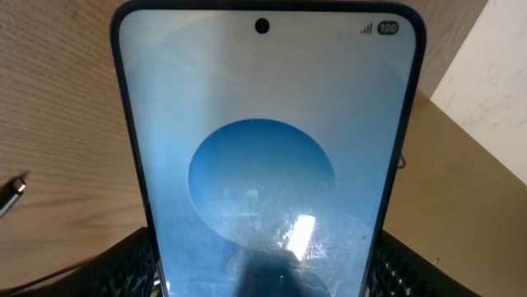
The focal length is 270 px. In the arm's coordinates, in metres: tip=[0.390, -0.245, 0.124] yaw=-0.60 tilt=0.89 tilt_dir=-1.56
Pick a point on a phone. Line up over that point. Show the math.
Phone: pixel (268, 86)
Where the gripper would land: (262, 243)
Offset right in the picture: about 0.022 m
Offset up in the picture: about 0.043 m
Picture right, in the arm's axes = (cos(yaw), sin(yaw)) = (cos(-0.60), sin(-0.60)) = (0.825, -0.565)
Picture up, in the arm's axes = (-sin(yaw), cos(yaw)) = (0.565, 0.825)
Move = offset right * picture right + offset up * picture up = 0.022 * (0.825, -0.565) + 0.043 * (0.565, 0.825) = (0.042, 0.023) m
Target = tip + move = (0.390, -0.245) + (0.042, 0.023) = (0.432, -0.222) m
Length of the move = sqrt(0.042^2 + 0.023^2) = 0.048 m
Lined up before the move (within 0.02 m)? 0.048 >= 0.02, so no
